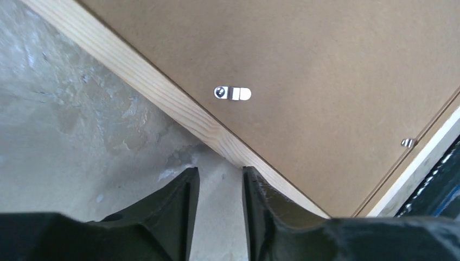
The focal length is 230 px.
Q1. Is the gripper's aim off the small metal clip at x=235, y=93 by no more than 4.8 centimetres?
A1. Yes.

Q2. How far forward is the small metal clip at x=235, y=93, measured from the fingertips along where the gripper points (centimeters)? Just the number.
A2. 3.4

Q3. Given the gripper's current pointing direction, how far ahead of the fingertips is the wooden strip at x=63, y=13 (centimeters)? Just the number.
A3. 2.2

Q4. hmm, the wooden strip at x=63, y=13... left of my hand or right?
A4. left

